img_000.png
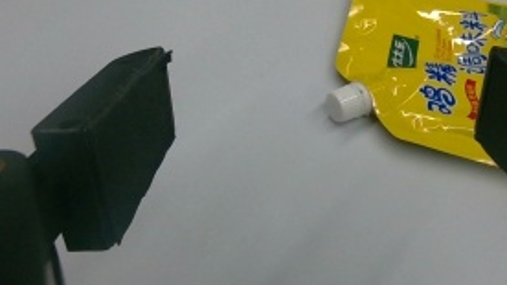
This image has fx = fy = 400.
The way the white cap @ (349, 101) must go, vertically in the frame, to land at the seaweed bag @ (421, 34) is up.
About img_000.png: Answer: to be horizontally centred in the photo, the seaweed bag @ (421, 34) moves left.
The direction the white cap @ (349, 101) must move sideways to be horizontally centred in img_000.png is left.
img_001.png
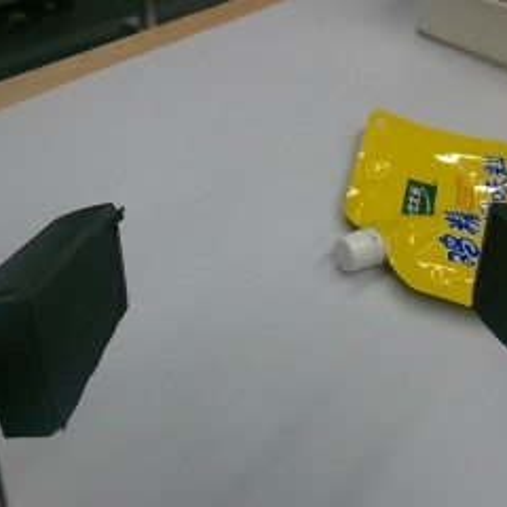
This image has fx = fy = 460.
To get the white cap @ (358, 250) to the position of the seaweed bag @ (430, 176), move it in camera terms 5.7 cm to the right, 4.8 cm up and 5.7 cm forward.
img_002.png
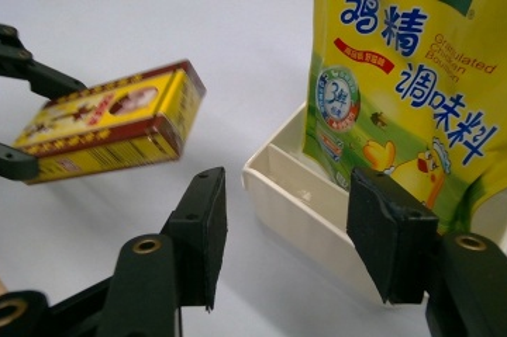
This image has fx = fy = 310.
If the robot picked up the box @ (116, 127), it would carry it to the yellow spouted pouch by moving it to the right in the frame.
